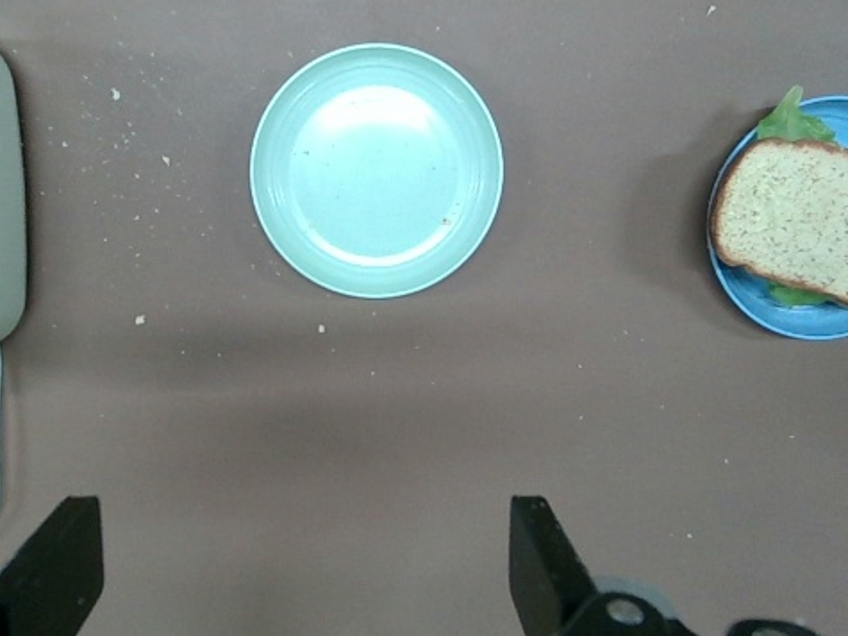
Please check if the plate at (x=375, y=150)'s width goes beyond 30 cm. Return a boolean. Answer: False
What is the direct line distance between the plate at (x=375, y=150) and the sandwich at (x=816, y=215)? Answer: Around 33.4 cm
